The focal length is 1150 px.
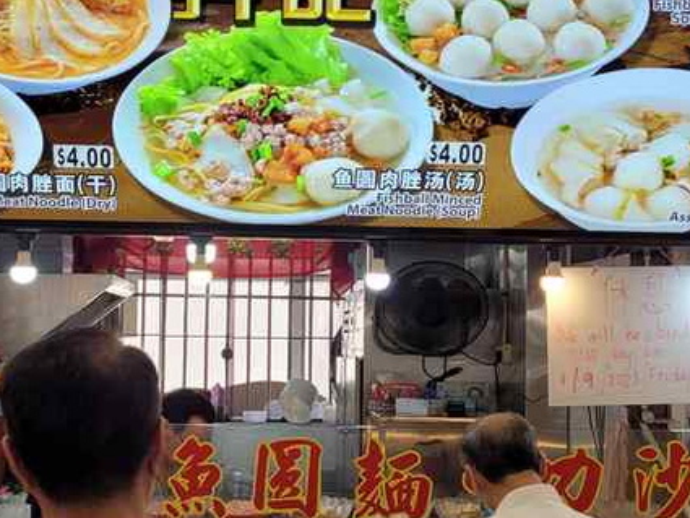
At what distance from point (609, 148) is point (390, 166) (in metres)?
0.73

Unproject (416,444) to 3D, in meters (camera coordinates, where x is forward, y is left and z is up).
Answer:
(4.72, -0.29, -0.76)

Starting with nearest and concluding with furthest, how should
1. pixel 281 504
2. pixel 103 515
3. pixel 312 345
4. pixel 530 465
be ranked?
pixel 103 515, pixel 530 465, pixel 281 504, pixel 312 345

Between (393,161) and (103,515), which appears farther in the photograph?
(393,161)

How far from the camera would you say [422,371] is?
8450mm

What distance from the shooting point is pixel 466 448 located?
11.1ft

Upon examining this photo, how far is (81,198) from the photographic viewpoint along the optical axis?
12.0 feet

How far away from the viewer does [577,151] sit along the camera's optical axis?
385 cm

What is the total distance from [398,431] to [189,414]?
228cm

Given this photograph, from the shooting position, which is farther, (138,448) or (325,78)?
(325,78)

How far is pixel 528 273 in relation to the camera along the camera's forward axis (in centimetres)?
674

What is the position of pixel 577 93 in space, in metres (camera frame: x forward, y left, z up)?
(3.83, -0.75, 0.54)

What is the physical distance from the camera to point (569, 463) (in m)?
4.62

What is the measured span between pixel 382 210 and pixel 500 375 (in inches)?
181

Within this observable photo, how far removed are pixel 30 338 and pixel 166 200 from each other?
3.68 metres

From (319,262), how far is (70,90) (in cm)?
711

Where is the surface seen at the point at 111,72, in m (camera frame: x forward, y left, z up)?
(3.66, 0.75, 0.60)

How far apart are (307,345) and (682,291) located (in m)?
6.68

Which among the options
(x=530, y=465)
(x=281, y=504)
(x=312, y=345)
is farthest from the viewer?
(x=312, y=345)

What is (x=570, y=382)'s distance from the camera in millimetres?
4512

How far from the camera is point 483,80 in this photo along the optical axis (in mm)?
3775

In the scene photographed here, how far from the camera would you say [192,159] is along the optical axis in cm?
371
